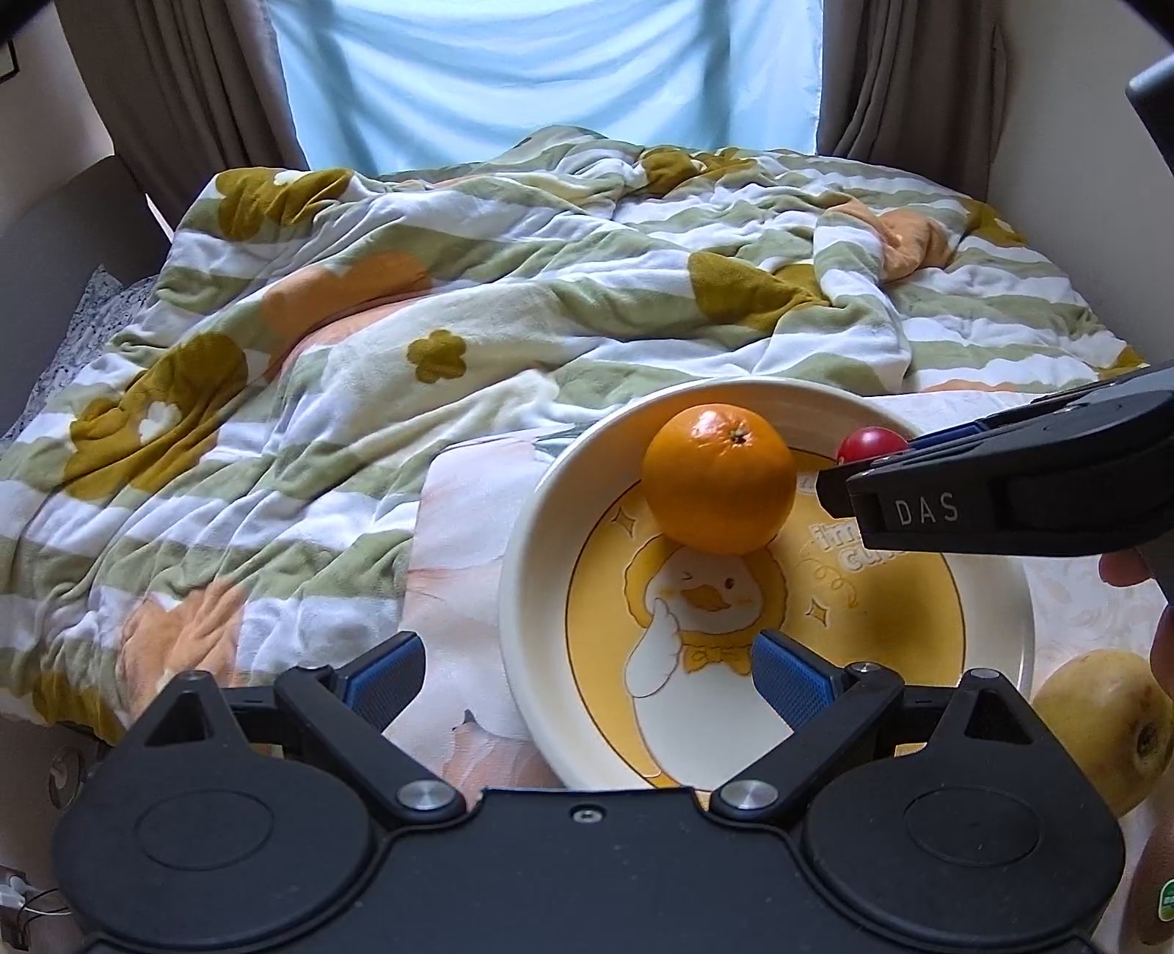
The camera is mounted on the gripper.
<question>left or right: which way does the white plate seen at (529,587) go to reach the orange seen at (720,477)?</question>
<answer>Right</answer>
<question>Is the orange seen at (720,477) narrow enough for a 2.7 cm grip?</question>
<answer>No</answer>
